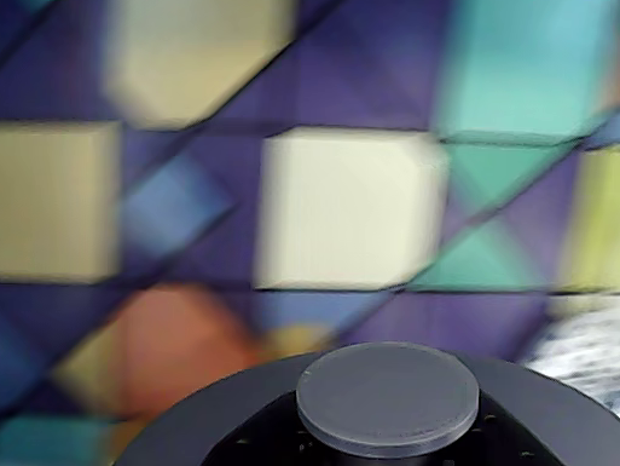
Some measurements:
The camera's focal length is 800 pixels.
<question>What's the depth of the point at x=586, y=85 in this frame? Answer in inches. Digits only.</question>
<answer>11.2</answer>
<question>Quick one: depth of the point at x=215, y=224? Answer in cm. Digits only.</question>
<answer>29.0</answer>
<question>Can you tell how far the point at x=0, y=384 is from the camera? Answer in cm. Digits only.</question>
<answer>30.6</answer>
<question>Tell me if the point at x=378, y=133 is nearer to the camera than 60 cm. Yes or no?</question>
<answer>Yes</answer>
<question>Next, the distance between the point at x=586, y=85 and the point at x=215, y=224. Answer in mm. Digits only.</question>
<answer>146</answer>
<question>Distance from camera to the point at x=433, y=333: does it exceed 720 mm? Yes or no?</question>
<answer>No</answer>
